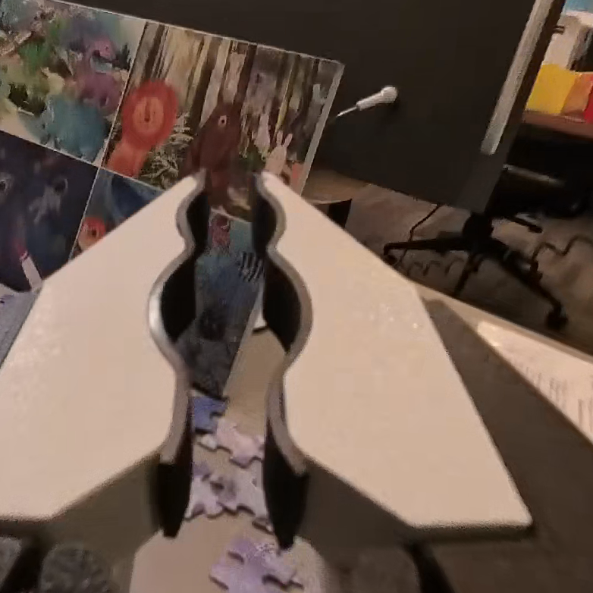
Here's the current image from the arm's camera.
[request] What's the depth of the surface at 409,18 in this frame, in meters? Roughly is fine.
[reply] Roughly 0.38m.
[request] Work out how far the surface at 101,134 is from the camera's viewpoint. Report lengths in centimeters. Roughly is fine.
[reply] That's 42cm.
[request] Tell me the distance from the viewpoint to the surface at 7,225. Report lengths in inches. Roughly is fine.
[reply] The camera is 18in from the surface at 7,225.
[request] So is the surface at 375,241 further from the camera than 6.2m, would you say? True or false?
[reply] false
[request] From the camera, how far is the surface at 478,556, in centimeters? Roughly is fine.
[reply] Depth: 7cm.
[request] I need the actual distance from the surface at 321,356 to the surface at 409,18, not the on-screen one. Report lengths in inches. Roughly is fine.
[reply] Just about 14in.
